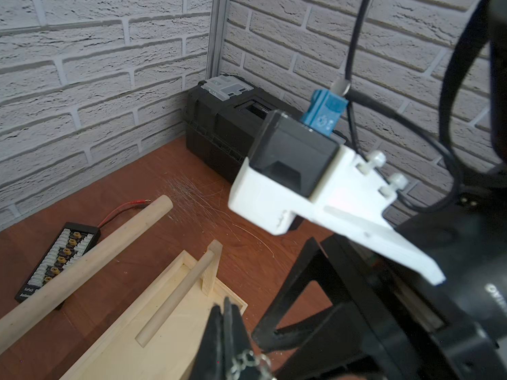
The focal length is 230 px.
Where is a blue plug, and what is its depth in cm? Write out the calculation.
Pixel: (325, 112)
Edges: (310, 104), (339, 119)
Apparent span = sqrt((339 - 310)**2 + (119 - 104)**2) = 33 px
Physical span ~ 1.4 cm
Depth = focal length * physical span / apparent span = 230 * 1.4 / 33 = 9.8 cm
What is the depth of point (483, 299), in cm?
9.8
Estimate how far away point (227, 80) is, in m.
0.631
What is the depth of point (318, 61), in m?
0.546
